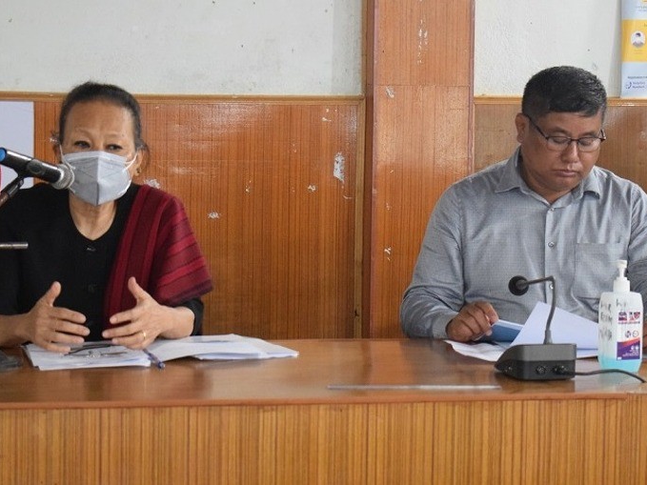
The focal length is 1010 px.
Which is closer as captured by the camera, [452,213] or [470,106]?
[452,213]

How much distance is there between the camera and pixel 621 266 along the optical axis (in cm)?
207

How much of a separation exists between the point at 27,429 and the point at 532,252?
1.59 meters

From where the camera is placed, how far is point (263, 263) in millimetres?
4211

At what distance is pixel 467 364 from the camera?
7.13ft

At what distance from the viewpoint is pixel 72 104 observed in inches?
100

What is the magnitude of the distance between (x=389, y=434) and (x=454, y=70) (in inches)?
99.0

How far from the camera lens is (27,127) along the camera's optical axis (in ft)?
13.4

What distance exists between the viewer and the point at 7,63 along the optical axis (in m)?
4.05

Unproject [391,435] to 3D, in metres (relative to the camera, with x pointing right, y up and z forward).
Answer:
(0.12, -0.34, 1.75)

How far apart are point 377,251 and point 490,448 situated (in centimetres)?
233

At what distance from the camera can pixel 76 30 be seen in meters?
4.06

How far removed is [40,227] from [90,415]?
977mm

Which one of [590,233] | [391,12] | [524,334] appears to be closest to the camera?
[524,334]

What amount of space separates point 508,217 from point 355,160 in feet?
4.64

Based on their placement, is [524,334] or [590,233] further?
[590,233]

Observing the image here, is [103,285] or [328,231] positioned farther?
[328,231]

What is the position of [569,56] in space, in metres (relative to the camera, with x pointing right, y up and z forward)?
(1.04, 0.79, 4.22)

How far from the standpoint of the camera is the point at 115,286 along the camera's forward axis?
98.4 inches

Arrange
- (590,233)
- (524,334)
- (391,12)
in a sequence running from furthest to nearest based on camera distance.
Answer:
(391,12), (590,233), (524,334)

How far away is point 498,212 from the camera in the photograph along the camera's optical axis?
286 centimetres

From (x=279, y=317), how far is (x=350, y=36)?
1.21 m

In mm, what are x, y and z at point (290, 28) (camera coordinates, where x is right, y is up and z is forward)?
(-136, 876, 4117)
